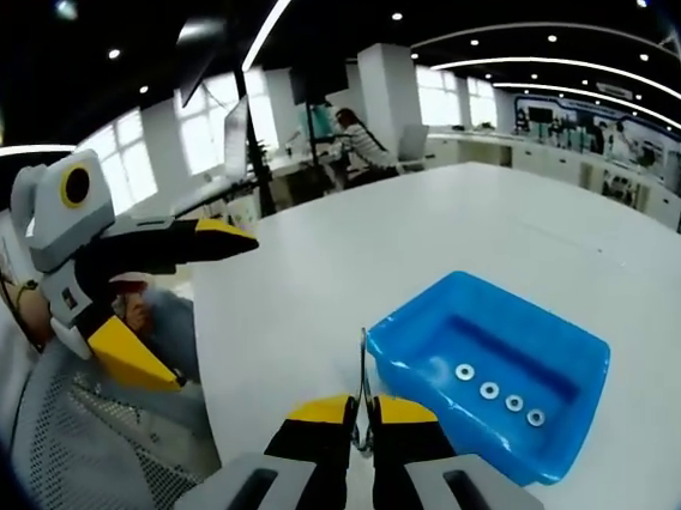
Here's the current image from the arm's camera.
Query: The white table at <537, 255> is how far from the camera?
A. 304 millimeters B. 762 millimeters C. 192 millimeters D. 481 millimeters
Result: A.
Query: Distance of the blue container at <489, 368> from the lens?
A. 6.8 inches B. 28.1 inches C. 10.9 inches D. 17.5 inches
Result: A.
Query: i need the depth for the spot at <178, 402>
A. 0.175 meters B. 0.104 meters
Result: A.
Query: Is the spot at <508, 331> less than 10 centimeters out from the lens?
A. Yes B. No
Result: B.
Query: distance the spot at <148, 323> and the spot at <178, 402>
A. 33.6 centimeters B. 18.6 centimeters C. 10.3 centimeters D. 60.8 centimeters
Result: D.
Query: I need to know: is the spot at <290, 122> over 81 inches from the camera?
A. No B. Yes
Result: B.
